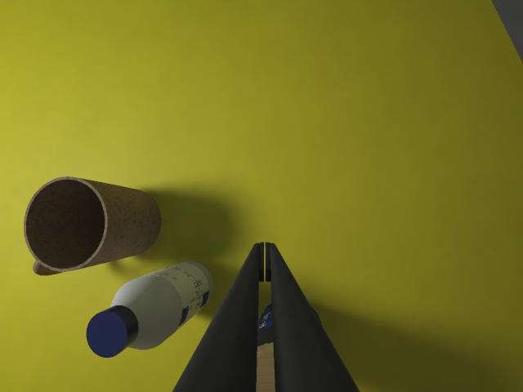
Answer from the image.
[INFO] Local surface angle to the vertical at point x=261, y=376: 90 deg
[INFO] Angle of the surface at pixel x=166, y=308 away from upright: 29 deg
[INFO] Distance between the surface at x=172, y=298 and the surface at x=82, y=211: 166 mm
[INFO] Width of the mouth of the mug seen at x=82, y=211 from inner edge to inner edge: 77 mm
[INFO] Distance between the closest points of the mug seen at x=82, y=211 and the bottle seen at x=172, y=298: 35 mm
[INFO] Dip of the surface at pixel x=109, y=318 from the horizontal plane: 0 deg
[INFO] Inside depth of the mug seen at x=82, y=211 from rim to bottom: 91 mm
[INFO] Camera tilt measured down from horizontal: 80 deg
